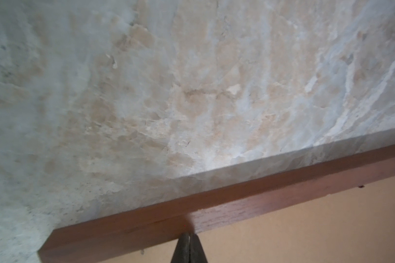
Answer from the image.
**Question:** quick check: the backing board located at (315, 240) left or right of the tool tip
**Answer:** right

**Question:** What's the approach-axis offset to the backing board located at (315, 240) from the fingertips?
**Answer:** about 0.027 meters

